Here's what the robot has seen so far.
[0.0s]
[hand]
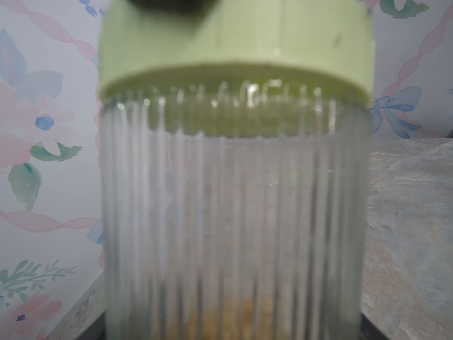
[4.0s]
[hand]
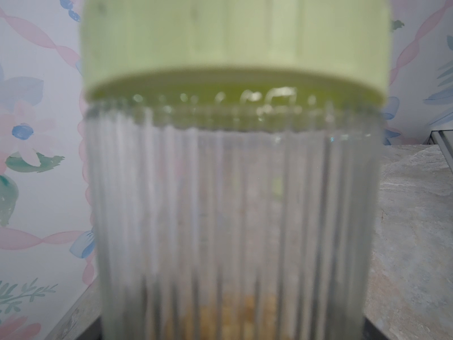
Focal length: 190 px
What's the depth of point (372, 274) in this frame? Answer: 29.7 cm.
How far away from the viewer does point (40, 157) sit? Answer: 41.5 cm.
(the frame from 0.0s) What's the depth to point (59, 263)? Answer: 44.4 cm.
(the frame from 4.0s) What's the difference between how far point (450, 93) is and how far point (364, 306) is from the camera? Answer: 15.3 cm.
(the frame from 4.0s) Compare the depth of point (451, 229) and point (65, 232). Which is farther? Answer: Point (65, 232).
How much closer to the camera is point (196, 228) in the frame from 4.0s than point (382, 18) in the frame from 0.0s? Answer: 33.6 cm.
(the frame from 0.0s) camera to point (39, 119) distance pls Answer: 41.0 cm.
